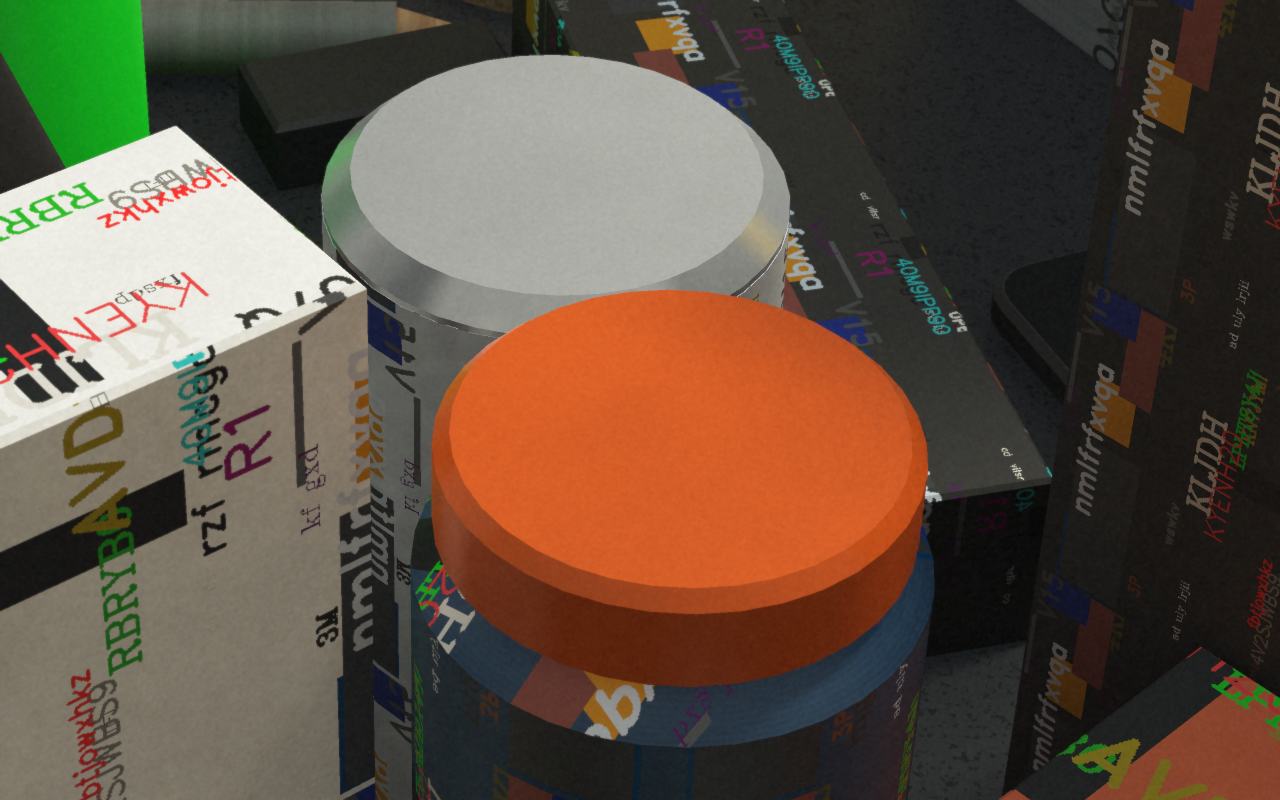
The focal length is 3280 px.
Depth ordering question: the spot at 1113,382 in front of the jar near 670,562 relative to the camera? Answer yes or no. No
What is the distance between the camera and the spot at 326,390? 348 mm
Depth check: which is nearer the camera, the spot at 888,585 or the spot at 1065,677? The spot at 888,585
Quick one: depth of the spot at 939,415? 555 mm
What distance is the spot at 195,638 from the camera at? 356 mm
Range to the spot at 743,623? 359 mm
